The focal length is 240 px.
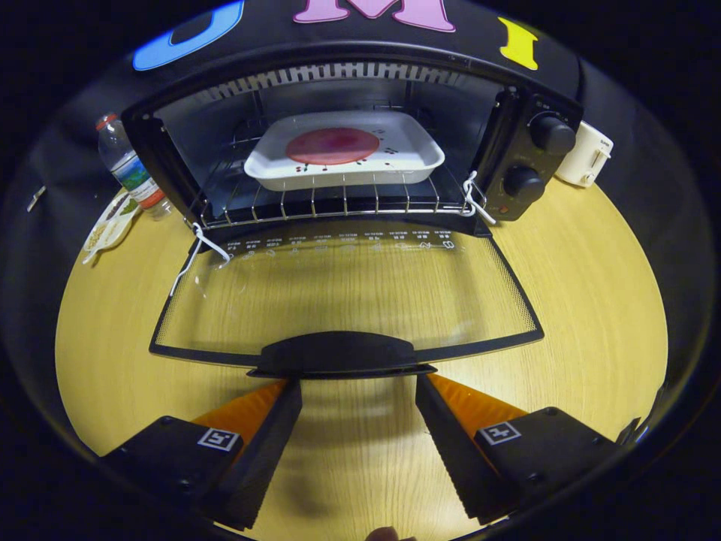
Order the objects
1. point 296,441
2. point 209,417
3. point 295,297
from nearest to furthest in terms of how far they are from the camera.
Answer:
point 209,417
point 296,441
point 295,297

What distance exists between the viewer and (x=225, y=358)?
0.141 meters

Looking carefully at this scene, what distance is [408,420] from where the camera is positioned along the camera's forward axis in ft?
0.451

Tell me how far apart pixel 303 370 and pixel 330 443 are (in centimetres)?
7.2

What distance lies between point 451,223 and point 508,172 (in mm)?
80

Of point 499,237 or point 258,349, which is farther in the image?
point 499,237

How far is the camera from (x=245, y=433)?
6.9cm

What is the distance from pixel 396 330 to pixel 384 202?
118mm

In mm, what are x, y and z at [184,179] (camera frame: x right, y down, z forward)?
(-147, -88, 147)

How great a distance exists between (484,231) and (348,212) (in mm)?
132

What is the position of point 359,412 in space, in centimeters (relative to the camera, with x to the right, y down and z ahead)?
(-0.1, 11.5, 14.3)

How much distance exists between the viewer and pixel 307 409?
0.144 m

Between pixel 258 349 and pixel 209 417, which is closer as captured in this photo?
pixel 209 417

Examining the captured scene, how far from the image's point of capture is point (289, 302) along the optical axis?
0.188m

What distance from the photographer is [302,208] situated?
0.651ft

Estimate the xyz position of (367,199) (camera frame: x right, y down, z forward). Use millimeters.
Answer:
(6, -69, 198)

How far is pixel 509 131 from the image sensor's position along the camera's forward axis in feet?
0.401

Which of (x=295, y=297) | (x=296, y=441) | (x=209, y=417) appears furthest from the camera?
(x=295, y=297)

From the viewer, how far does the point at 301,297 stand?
0.191 meters

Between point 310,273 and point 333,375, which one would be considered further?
point 310,273

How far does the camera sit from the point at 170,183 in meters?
0.139

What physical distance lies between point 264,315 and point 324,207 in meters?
0.114

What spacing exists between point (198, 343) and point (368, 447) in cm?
16.5
